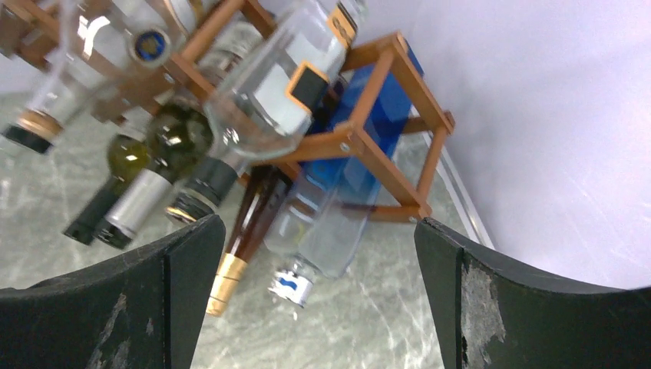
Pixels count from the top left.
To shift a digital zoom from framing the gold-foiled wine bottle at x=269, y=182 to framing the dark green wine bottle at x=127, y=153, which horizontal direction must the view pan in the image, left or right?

left

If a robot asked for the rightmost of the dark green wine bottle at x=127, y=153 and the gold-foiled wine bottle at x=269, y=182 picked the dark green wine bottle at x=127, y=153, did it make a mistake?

yes

